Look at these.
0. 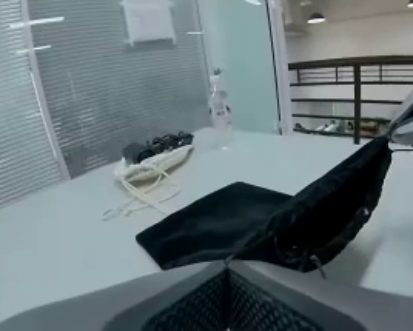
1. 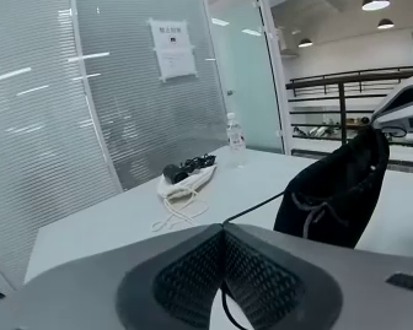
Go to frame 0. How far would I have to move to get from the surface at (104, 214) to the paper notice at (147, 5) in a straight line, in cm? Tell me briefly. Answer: About 130 cm, straight-line.
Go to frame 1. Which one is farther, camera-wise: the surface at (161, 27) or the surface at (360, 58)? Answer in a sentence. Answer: The surface at (360, 58) is farther.
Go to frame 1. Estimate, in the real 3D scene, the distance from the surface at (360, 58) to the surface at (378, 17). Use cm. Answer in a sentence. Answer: My estimate is 125 cm.
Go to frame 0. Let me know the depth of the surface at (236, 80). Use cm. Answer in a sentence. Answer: The depth is 197 cm.
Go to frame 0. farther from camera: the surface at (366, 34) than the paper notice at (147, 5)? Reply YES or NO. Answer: YES.
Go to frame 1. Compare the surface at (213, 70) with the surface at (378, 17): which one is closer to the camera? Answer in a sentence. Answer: Pretty sure it's the surface at (213, 70).
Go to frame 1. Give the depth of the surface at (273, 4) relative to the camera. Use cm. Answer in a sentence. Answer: The depth is 178 cm.
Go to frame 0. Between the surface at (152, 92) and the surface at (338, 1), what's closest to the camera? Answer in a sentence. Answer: The surface at (152, 92) is closer to the camera.
